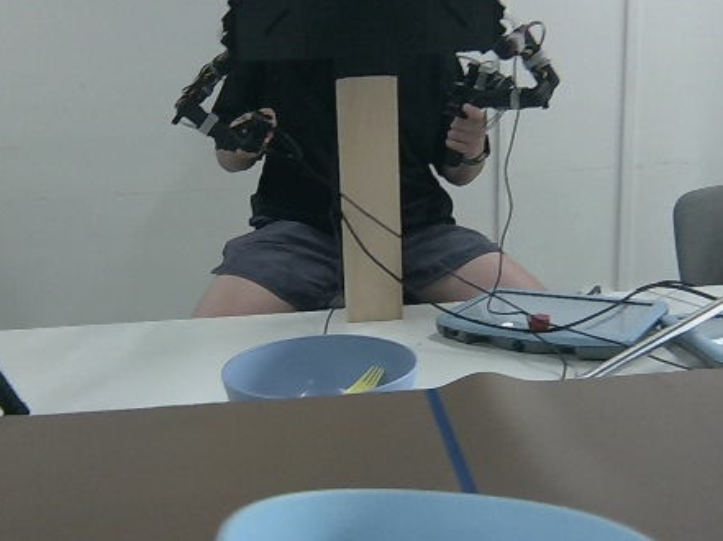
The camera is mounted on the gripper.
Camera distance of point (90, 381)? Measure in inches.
40.8 inches
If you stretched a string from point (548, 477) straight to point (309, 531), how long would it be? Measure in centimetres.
36.3 centimetres
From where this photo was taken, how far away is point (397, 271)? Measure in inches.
48.5 inches
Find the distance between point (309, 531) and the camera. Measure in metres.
0.173 metres
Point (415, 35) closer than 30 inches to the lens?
no
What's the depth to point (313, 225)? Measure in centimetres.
155.3 centimetres
